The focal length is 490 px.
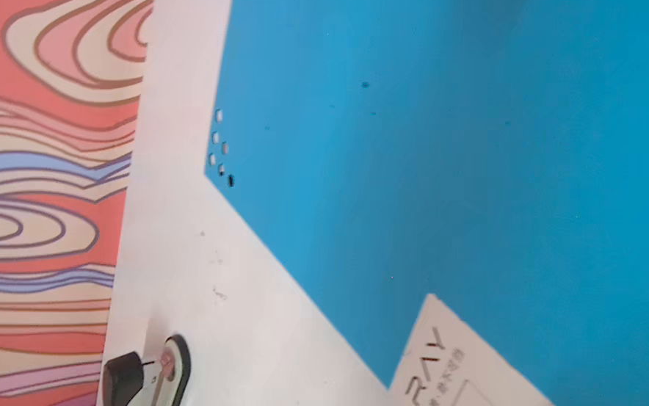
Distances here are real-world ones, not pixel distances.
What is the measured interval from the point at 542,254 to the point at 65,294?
1.874ft

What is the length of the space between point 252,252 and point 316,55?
5.46 inches

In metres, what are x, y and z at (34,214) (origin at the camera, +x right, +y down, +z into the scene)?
(-0.297, 0.015, 0.547)

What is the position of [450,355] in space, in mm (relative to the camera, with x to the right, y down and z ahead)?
(60, 67, 220)

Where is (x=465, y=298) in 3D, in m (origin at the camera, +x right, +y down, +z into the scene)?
(0.064, 0.041, 0.213)

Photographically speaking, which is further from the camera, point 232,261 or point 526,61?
point 232,261

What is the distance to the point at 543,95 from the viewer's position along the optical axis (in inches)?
7.22

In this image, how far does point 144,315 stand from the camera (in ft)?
1.682

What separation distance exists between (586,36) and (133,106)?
0.484 m

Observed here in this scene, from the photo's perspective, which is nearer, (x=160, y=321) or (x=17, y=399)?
(x=160, y=321)

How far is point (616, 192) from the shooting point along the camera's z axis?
0.537 ft

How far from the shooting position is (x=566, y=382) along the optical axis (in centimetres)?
17.9

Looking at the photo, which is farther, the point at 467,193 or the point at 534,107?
the point at 467,193

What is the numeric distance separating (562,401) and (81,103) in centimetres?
50.8

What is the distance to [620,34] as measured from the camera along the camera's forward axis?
0.533 ft

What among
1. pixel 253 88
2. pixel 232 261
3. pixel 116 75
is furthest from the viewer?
pixel 116 75

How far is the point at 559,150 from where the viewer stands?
7.03 inches

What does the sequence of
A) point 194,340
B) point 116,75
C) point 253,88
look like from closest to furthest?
point 253,88
point 194,340
point 116,75

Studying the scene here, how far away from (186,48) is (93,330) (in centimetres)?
37.6

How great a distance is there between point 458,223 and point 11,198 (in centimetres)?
48.6

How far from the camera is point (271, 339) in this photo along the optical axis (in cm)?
34.1

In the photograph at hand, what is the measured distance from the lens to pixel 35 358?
0.611 metres

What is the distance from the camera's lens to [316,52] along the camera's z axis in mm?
295
